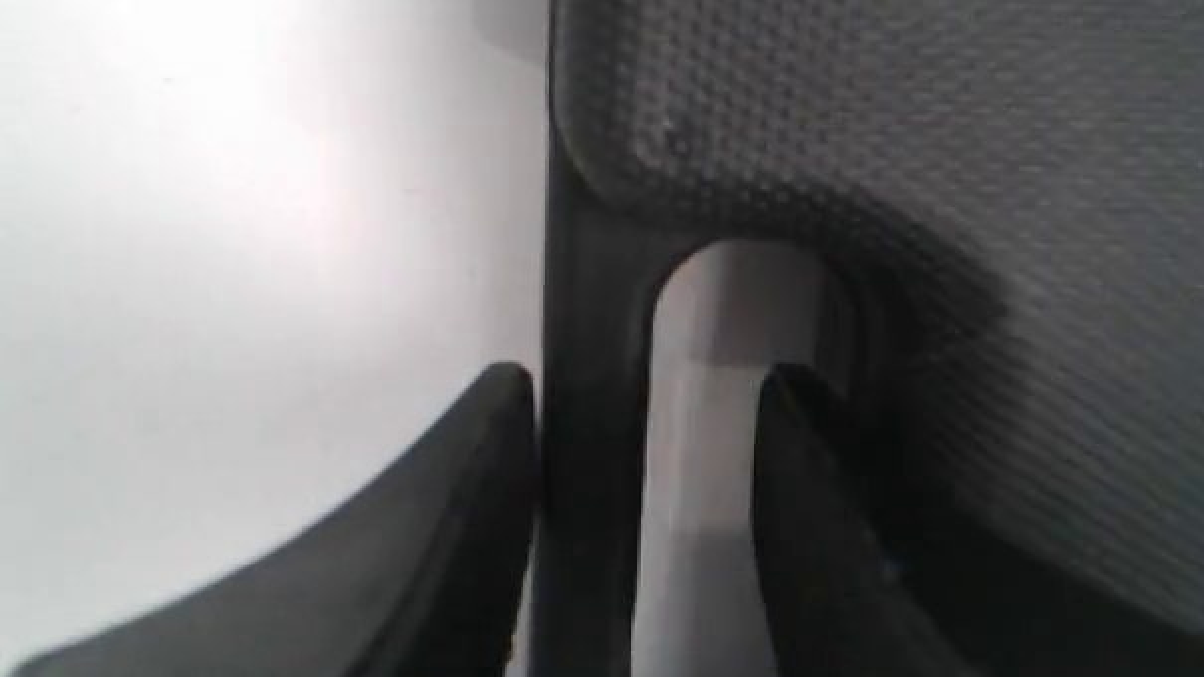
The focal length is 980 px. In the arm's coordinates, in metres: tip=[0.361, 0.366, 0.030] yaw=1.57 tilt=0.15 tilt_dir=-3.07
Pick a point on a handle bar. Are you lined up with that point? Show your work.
Handle bar: at (592, 452)
Spot straight below the gripper: (648, 489)
Offset right in the picture ≈ -0.007 m
Offset up in the picture ≈ 0.007 m
Picture right, in the arm's axes = (cos(yaw), sin(yaw)) = (cos(1.57), sin(1.57)) = (0.001, 1.000)
Picture up, in the arm's axes = (-sin(yaw), cos(yaw)) = (-1.000, 0.001)
Move = offset right × picture right + offset up × picture up = -0.007 × (0.001, 1.000) + 0.007 × (-1.000, 0.001) = (-0.007, -0.007) m
Target = tip + move = (0.361, 0.366) + (-0.007, -0.007) = (0.354, 0.359) m
Distance to move = √((-0.007)² + (-0.007)²) = 0.010 m
Lined up (within 0.02 m)? 0.010 < 0.02, so yes
